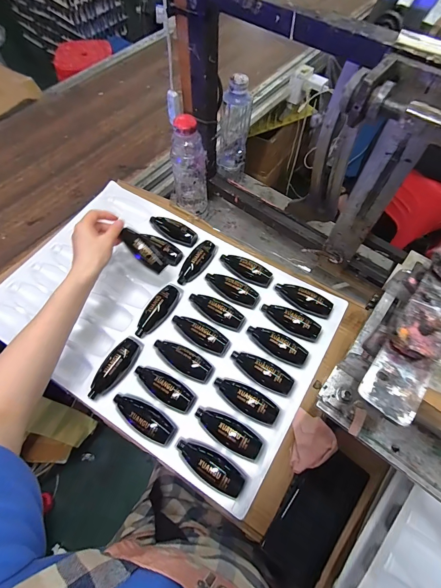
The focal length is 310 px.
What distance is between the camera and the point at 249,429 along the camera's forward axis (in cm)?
44.6

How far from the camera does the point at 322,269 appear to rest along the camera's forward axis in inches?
23.90

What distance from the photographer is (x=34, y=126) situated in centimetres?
89.2

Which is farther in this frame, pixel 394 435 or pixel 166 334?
pixel 166 334

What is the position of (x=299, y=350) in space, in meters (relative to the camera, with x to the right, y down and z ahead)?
(0.126, 0.090, 0.492)

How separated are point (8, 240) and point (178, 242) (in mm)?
414

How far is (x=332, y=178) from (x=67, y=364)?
541 mm

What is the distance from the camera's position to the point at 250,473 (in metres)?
0.421

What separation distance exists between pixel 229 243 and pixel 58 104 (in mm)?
771

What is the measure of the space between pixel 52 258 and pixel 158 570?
1.761 ft

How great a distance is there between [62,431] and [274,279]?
903 millimetres

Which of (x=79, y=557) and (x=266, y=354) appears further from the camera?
(x=266, y=354)

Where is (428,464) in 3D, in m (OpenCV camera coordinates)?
(0.168, 0.137, 0.249)

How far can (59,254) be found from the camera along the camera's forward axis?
0.612m

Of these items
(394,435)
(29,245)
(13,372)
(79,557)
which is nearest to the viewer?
(79,557)

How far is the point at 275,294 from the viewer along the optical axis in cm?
55.7

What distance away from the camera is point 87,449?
49.33 inches

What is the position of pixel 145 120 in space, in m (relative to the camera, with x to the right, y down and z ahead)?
(-0.225, -0.520, 0.928)

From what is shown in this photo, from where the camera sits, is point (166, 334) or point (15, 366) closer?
point (15, 366)

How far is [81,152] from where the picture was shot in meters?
0.848

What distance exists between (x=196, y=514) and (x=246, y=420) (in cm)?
24.9

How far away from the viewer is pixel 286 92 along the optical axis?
1.064 m

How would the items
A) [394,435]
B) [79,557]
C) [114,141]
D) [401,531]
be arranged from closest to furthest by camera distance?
[79,557], [394,435], [401,531], [114,141]
